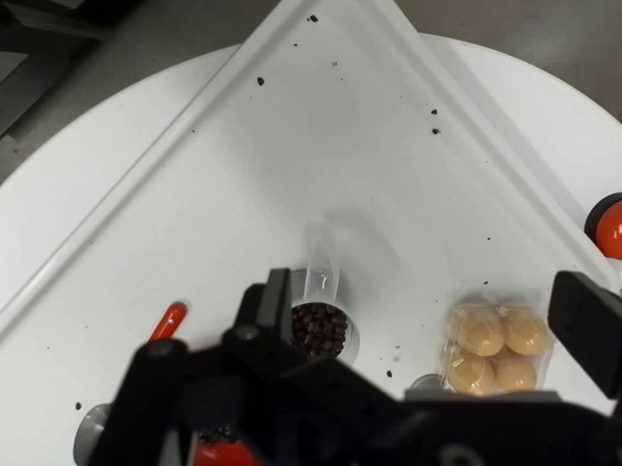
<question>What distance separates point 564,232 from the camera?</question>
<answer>0.484 m</answer>
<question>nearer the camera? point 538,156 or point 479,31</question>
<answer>point 538,156</answer>
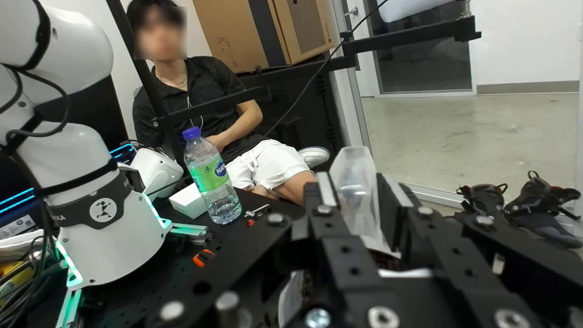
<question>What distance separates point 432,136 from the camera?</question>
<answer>2.639 m</answer>
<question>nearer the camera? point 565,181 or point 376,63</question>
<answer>point 565,181</answer>
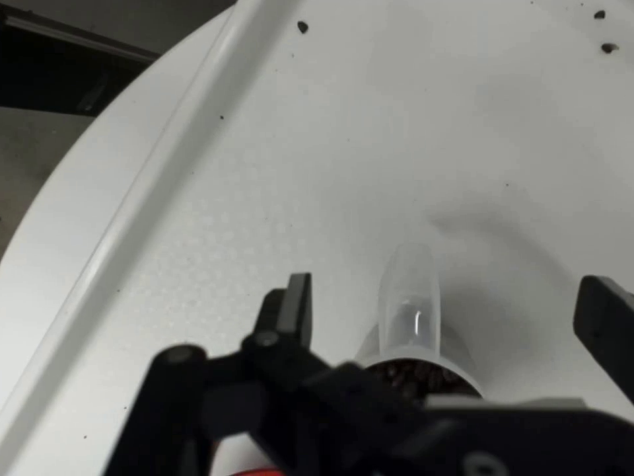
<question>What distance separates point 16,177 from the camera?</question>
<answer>1.257 m</answer>
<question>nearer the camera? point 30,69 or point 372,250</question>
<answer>point 372,250</answer>
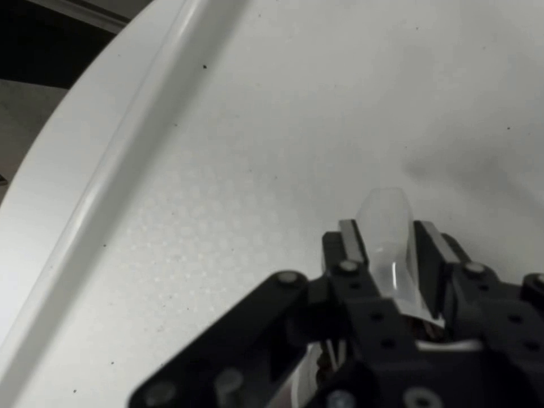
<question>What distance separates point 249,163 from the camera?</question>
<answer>0.256 m</answer>
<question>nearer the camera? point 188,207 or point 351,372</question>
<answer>point 351,372</answer>
